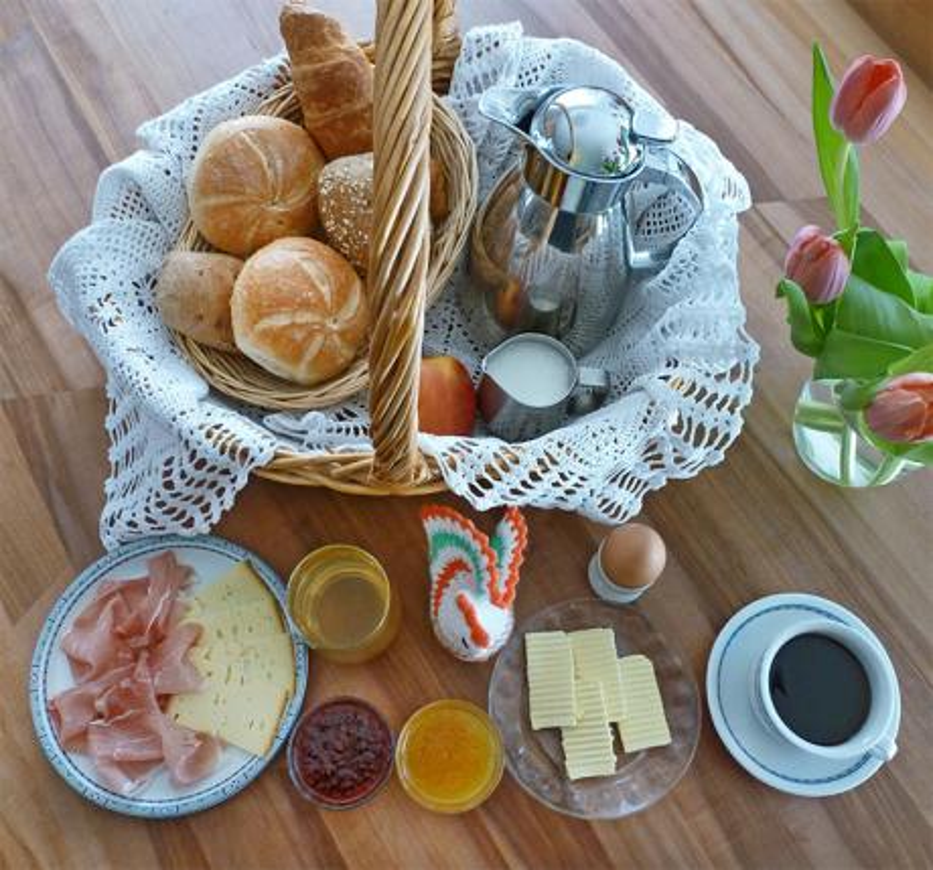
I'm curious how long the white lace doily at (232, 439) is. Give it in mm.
About 486mm
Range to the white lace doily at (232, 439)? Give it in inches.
About 37.6in
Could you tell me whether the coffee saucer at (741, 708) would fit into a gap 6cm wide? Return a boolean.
False
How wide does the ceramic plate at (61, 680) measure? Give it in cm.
About 19.8cm
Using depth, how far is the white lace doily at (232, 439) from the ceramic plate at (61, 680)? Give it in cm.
About 21.4cm
